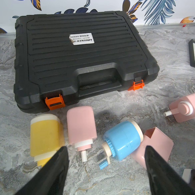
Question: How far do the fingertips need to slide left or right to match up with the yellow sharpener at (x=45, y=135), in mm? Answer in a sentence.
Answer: The left/right displacement of the yellow sharpener at (x=45, y=135) relative to the tool tip is 107 mm to the left.

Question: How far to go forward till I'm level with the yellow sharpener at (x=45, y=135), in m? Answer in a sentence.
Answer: Along the gripper's pointing direction, the yellow sharpener at (x=45, y=135) lies ahead of the fingertips by 0.078 m.

